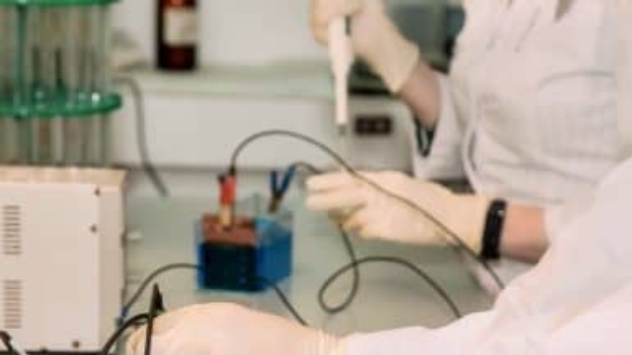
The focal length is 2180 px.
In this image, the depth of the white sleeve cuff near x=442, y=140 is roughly 2.6 meters.
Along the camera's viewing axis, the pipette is 2.5 meters out.
